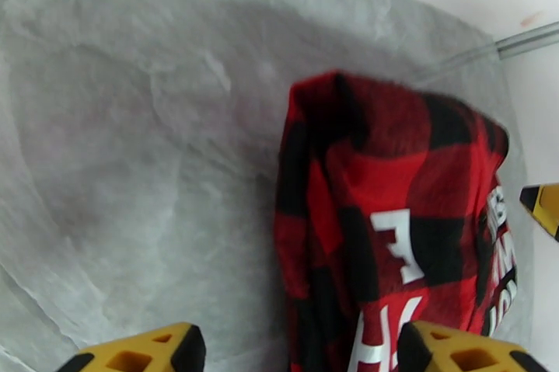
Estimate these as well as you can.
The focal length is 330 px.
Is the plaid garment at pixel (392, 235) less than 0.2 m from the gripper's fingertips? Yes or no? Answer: Yes.
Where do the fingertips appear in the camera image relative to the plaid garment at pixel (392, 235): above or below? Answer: Below.
